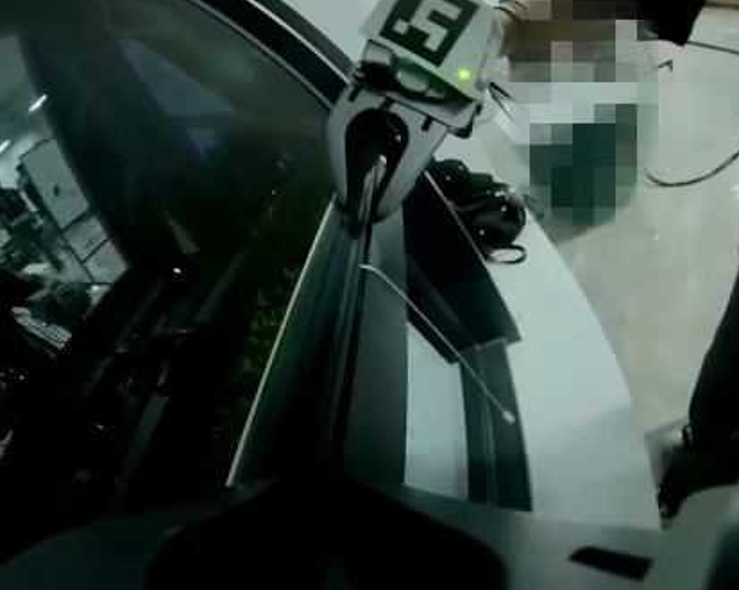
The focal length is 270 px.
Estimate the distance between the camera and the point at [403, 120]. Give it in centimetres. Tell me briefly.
21.2cm or so.
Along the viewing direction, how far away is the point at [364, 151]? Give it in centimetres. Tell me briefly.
The point at [364, 151] sits about 24.9cm away.
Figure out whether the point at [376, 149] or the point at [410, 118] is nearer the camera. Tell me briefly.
The point at [410, 118], by the look of it.
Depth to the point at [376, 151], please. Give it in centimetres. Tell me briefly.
Estimated at 26.1cm.
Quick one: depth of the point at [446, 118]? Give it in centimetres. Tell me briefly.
Somewhere near 20.2cm.
